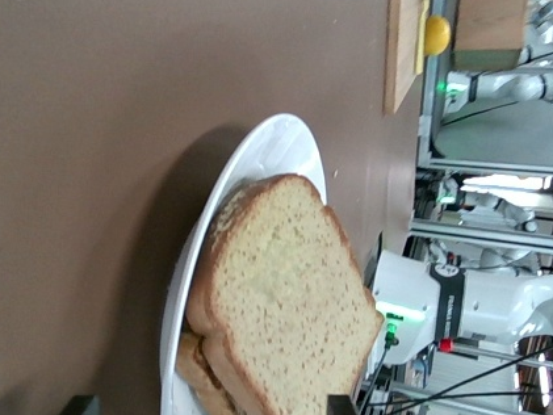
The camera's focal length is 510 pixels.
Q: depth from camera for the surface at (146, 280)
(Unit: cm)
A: 22.5 cm.
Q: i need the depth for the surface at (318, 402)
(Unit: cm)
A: 27.4 cm.
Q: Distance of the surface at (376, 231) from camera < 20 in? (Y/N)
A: N.
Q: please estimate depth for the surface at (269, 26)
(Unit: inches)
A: 13.1 in.
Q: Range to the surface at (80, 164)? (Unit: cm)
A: 17.8 cm.
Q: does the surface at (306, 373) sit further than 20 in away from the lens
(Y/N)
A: N.
